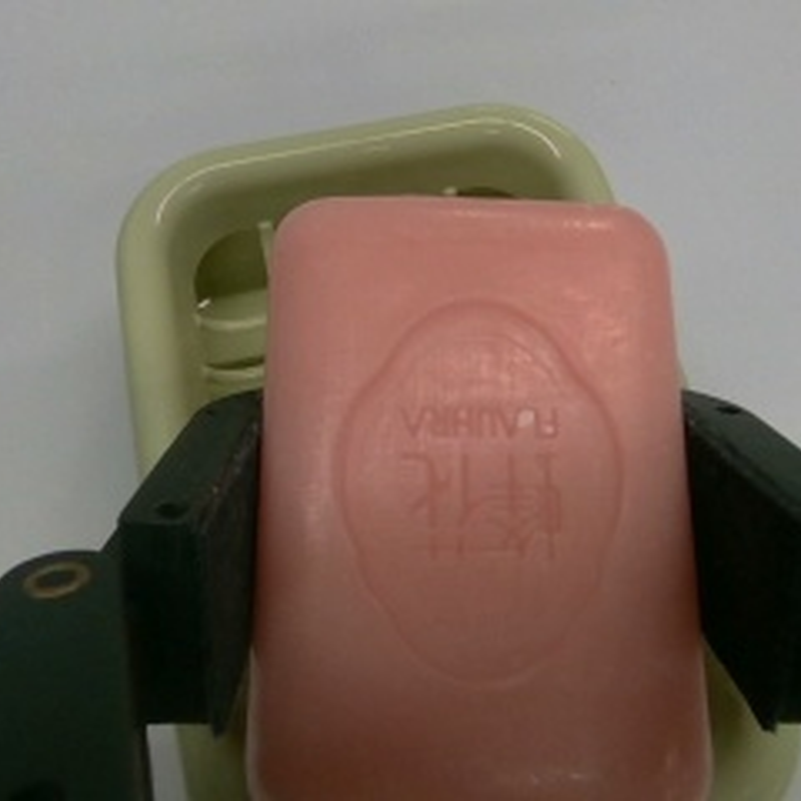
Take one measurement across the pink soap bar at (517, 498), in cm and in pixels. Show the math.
Physical size ≈ 4.7 cm
Edge pixels: (261, 498), (685, 498)
Size in the image = 685 - 261 = 424 px
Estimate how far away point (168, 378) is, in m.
0.11
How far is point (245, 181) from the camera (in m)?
0.12
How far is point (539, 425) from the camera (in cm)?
7.7
